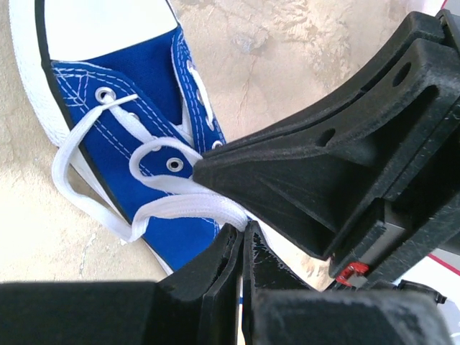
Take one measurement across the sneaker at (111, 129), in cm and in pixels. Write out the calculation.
Real span ≈ 8.1 cm
Edges: (59, 146), (208, 99)
Apparent span = sqrt((208 - 59)^2 + (146 - 99)^2) = 156 px
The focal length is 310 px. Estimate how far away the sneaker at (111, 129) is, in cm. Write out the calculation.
Distance = focal length * real span / apparent span = 310 * 8.1 / 156 = 16.1 cm
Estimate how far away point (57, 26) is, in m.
0.14
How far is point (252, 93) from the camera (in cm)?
28.1
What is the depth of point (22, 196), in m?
0.17
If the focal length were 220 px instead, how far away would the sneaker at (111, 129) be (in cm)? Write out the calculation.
Distance = focal length * real span / apparent span = 220 * 8.1 / 156 = 11.4 cm
